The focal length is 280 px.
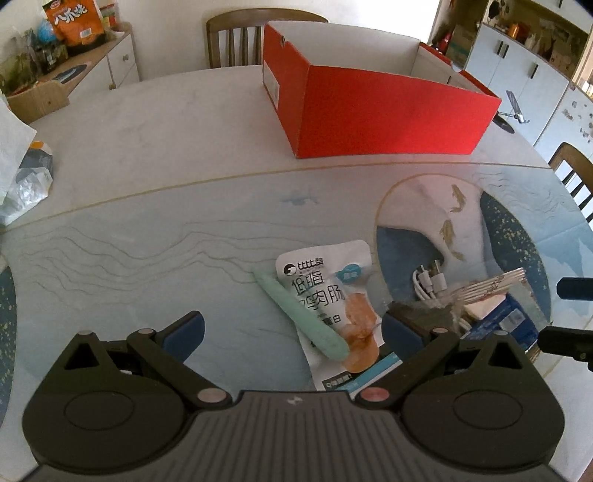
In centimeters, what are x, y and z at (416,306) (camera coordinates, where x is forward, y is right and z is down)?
(19.3, 9.3, 4.5)

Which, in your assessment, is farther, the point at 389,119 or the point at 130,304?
the point at 389,119

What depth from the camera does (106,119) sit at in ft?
1.06

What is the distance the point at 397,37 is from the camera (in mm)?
346

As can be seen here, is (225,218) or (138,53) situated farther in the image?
(138,53)

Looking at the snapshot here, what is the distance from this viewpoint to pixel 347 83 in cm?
21.5

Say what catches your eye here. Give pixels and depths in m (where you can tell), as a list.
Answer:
- white sausage pouch (334, 297): 0.186 m
- chair (245, 46): 0.857 m
- red box (374, 115): 0.252 m
- white cable (426, 282)
- mint-green tube (300, 315): 0.182 m

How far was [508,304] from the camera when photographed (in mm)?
152

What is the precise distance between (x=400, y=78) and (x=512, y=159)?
33.3 cm

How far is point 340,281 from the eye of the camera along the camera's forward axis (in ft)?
0.65

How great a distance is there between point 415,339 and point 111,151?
368mm

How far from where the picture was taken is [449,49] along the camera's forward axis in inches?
74.68

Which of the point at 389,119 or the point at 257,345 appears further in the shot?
the point at 389,119

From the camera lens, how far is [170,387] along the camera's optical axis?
2.52 inches

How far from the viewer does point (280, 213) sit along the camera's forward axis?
0.24 m

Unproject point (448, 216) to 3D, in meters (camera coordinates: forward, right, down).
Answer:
(0.266, 0.167, -0.033)

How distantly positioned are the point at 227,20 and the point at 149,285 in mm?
996

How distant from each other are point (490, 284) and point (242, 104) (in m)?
0.37
